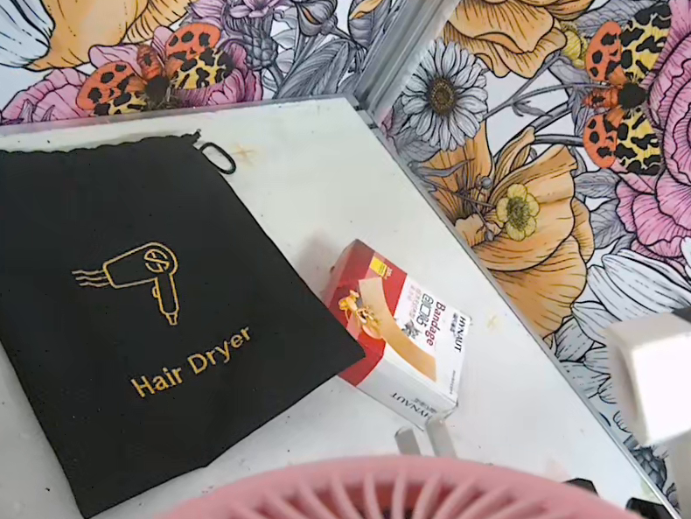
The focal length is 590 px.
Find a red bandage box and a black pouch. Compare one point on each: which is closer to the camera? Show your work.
Red bandage box: pixel (410, 333), depth ≈ 51.2 cm
Black pouch: pixel (165, 328), depth ≈ 42.4 cm
Depths: 42.4 < 51.2
Answer: black pouch
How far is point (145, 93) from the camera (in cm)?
54.4
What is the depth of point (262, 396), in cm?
42.1
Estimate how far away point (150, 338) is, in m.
0.415
